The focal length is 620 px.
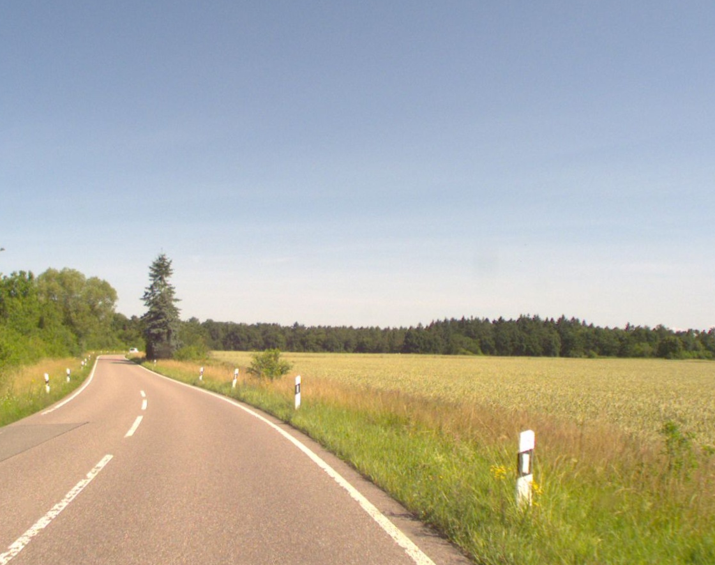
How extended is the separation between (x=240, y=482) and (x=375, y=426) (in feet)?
15.6

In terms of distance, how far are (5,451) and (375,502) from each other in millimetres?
6804

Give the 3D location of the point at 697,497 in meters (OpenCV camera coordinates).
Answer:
(3.19, 2.09, 6.58)

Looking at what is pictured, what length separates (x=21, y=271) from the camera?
6910 centimetres

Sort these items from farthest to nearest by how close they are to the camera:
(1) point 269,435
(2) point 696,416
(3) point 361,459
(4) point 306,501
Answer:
(2) point 696,416 → (1) point 269,435 → (3) point 361,459 → (4) point 306,501

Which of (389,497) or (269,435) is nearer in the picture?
(389,497)

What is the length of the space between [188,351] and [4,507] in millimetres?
64784

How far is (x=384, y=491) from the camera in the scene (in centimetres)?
669

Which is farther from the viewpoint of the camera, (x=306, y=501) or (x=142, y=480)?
(x=142, y=480)

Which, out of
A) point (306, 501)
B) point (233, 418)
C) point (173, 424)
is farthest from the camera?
point (233, 418)

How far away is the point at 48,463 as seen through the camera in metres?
8.19

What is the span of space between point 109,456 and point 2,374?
66.8 feet

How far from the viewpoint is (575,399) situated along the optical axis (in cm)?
2544

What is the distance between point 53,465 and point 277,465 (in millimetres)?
3233

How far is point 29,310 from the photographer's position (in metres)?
66.4

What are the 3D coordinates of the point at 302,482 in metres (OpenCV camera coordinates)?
(-0.67, 2.28, 6.96)

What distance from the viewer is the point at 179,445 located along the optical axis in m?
9.77

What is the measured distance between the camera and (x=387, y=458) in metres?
8.25

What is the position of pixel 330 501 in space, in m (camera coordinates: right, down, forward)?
(-0.30, 2.20, 6.18)

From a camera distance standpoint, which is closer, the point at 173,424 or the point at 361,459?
the point at 361,459

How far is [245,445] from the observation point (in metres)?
9.87

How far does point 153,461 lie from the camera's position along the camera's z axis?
8.33 meters

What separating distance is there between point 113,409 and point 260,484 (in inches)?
454
